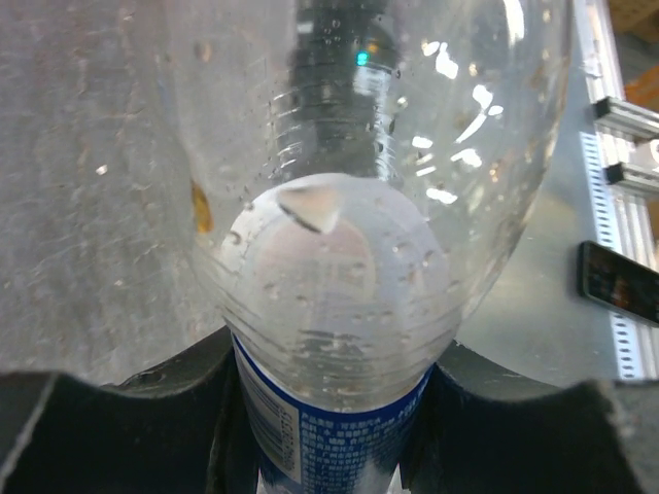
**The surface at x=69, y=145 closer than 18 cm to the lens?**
Nope.

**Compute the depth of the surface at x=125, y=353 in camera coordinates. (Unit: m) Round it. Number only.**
0.31

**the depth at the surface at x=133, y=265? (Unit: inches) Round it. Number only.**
13

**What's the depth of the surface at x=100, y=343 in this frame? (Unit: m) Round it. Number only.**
0.31

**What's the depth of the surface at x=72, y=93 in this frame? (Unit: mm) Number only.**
344

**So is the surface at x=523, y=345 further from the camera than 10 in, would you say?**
Yep.

